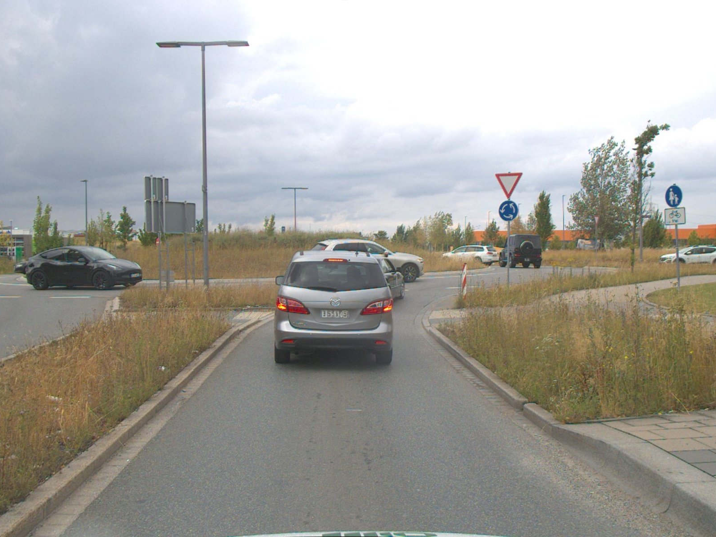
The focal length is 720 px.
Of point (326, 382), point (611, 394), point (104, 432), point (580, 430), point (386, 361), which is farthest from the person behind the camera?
point (386, 361)

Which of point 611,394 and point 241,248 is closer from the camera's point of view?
point 611,394

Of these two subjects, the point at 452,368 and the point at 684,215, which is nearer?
the point at 452,368

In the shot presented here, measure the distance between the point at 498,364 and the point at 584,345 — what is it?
4.14ft

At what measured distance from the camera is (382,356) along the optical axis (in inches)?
399

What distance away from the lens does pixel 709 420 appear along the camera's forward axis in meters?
6.18

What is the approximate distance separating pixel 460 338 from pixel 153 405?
620 cm

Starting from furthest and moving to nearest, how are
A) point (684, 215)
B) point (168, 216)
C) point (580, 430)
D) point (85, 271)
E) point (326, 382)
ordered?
point (85, 271) → point (168, 216) → point (684, 215) → point (326, 382) → point (580, 430)

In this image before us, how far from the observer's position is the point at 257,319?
16332mm

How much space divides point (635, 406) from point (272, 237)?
107ft

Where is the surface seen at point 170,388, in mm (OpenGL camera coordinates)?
(-2104, -1287, -8070)

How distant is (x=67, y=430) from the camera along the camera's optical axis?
5.63m

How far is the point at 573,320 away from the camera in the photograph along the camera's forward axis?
9752mm

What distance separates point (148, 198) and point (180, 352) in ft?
39.3

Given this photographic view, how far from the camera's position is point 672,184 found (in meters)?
20.5

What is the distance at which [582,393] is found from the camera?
7.50m

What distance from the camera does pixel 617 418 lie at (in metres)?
6.57

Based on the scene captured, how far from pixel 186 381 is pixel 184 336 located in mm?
941

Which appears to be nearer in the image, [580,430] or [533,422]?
[580,430]

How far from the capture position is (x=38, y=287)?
27985 millimetres

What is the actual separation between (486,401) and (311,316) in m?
2.79

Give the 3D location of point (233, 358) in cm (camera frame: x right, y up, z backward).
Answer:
(-191, -131, -1106)

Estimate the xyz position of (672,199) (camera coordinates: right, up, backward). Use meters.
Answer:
(8.76, 1.82, -20.30)
